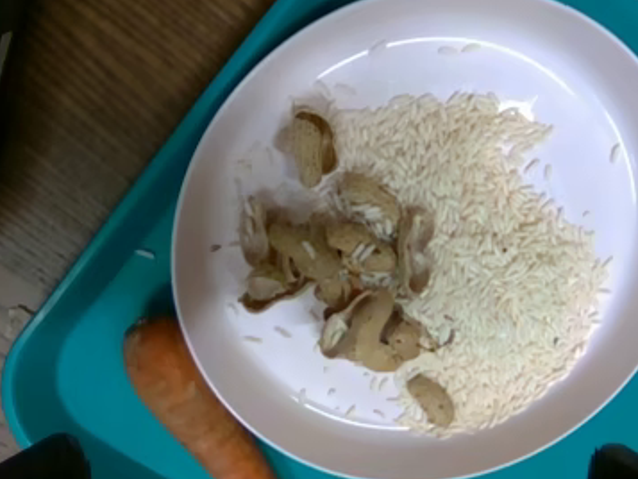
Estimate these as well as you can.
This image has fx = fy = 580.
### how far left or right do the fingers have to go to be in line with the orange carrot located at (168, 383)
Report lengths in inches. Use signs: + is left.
2.3

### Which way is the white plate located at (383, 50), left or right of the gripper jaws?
right

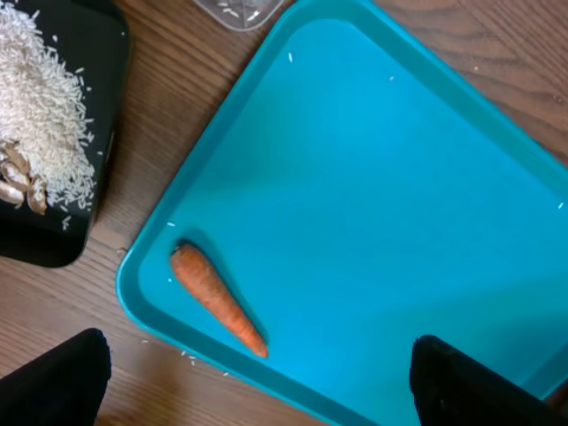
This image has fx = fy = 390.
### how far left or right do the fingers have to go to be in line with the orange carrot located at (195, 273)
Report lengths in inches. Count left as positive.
2.0

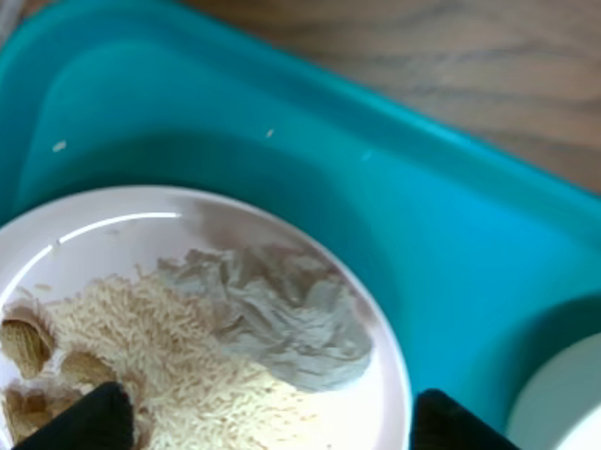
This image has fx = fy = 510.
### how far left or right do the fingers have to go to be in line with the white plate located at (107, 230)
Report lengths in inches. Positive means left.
2.4

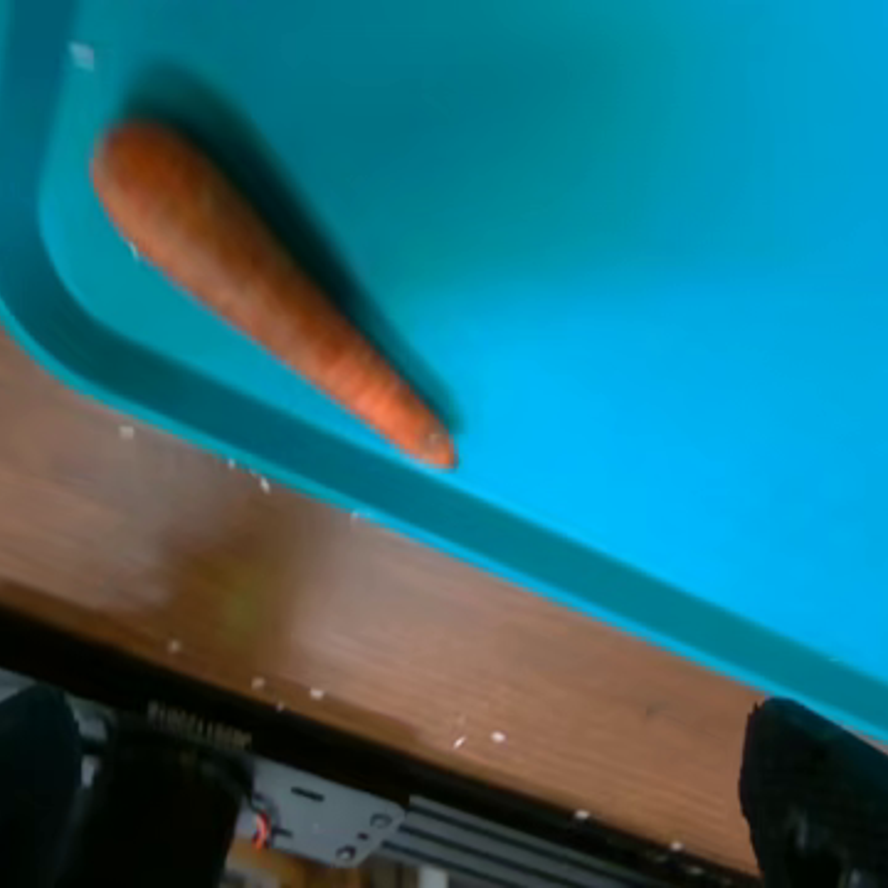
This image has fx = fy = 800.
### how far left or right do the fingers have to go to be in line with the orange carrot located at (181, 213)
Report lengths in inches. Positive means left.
2.1

